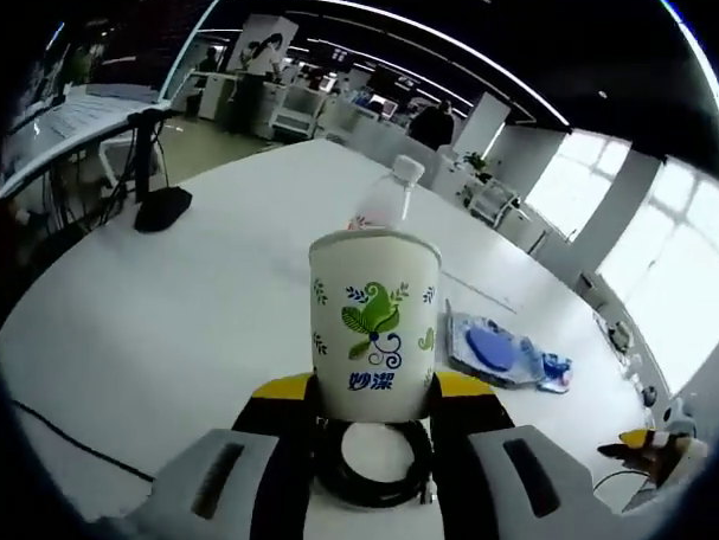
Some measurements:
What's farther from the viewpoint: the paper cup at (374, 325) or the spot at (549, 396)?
The spot at (549, 396).
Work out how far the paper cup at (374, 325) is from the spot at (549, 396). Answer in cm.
45.7 centimetres.
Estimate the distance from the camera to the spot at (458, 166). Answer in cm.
290.3 centimetres.
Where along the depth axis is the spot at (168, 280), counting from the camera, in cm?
21.2 centimetres.
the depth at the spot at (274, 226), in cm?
36.0 centimetres.
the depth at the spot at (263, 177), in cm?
46.7 centimetres.
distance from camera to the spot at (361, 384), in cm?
9.1 centimetres.
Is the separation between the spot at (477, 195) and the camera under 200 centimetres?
No.
